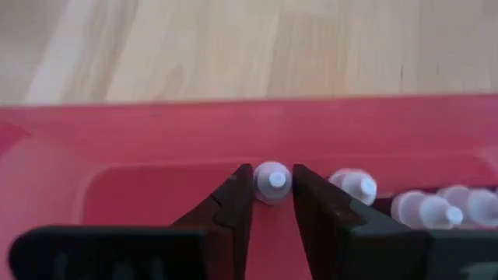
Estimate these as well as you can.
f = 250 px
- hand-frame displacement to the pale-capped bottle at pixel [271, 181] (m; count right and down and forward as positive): [-0.001, -0.005, -0.008]
